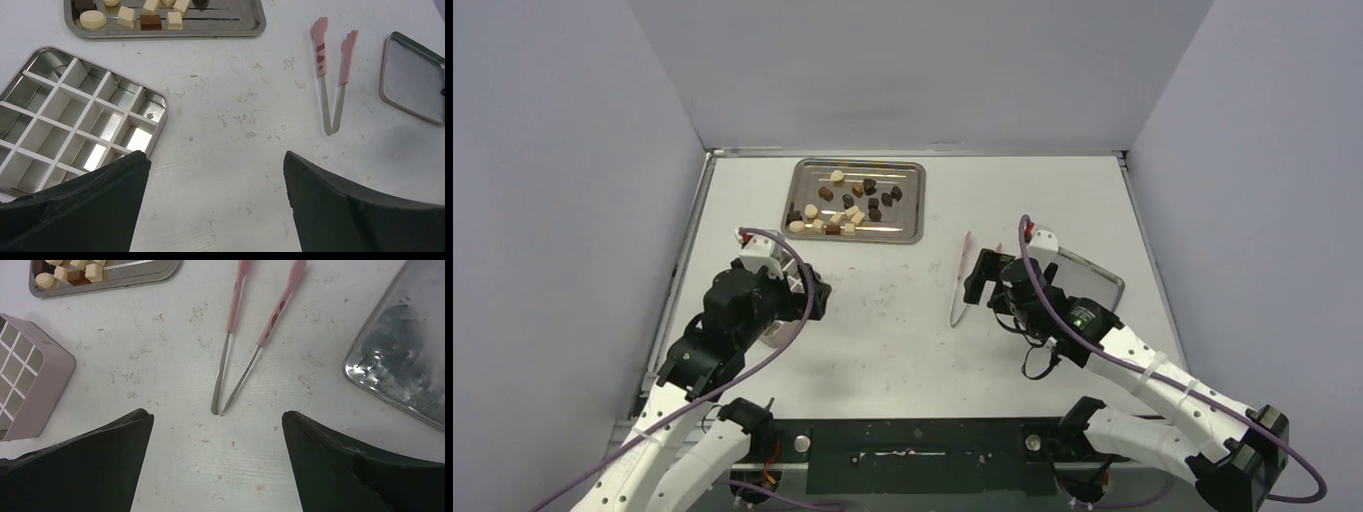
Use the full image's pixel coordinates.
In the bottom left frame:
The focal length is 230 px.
lateral gap to the metal lid at column 399, row 354 (centimetres; count left as positive):
-21.0
axial distance tip to the metal lid at column 399, row 354 (centimetres):
11.3
